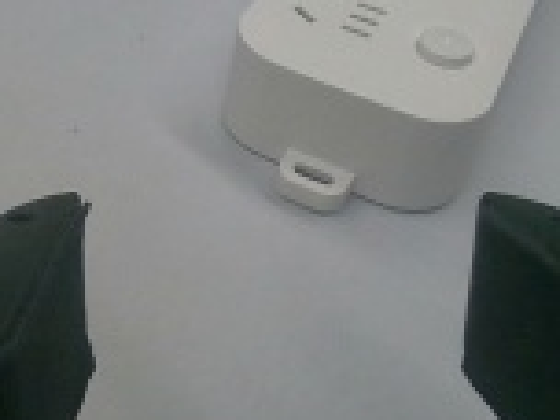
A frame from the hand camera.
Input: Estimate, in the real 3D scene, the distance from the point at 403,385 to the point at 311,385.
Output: 2.0 cm.
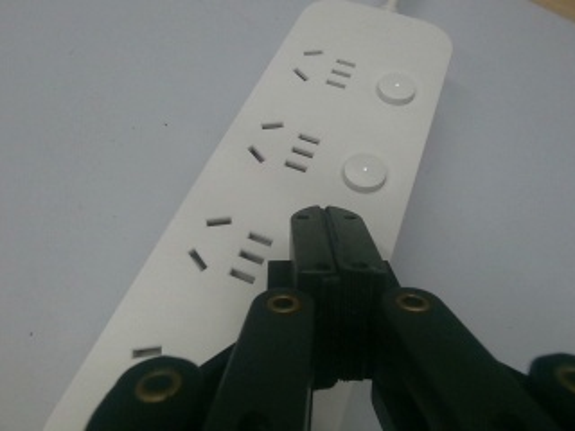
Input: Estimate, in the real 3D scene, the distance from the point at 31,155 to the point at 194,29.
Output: 10.8 cm.
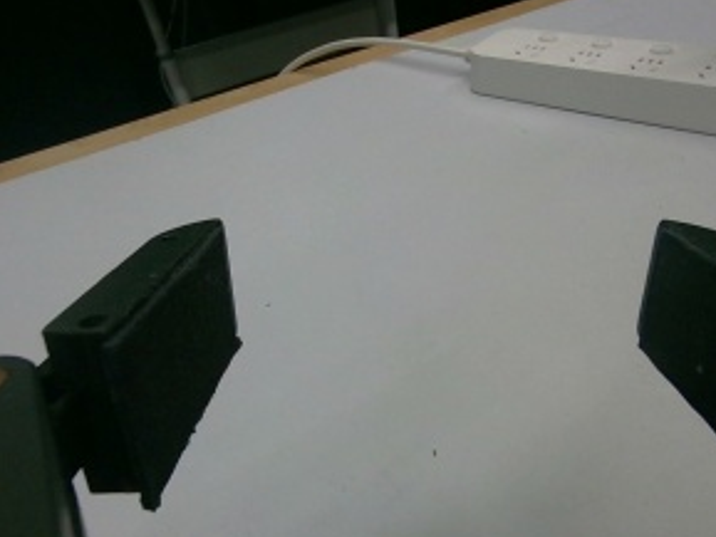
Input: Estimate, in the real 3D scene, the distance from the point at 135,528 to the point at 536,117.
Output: 34.2 cm.
